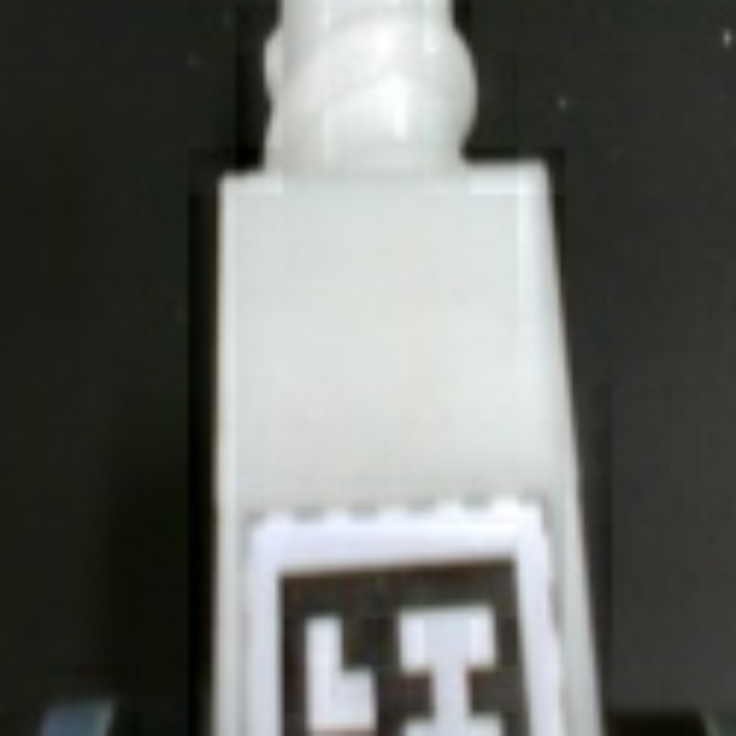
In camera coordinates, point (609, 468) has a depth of 11.3 cm.
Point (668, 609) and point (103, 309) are 7.1 cm apart.
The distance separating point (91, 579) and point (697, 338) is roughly 7.6 cm.
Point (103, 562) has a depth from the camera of 10.8 cm.
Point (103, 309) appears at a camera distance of 11.6 cm.
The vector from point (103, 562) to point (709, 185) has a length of 8.2 cm.
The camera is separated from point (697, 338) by 11.8 cm.
